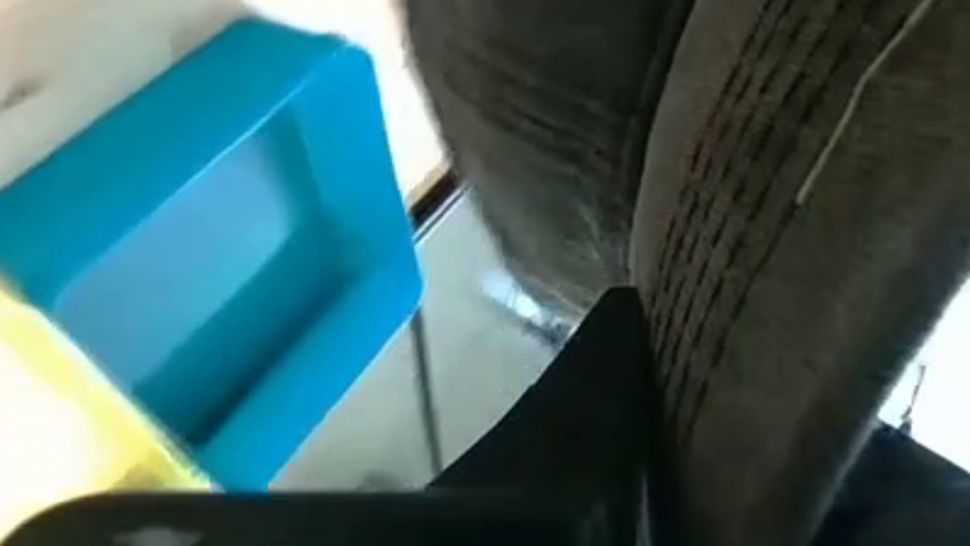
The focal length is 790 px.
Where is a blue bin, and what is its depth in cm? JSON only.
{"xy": [201, 235], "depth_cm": 44.5}
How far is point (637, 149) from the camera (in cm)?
11.3
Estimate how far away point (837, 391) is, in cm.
6.6
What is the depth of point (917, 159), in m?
0.064
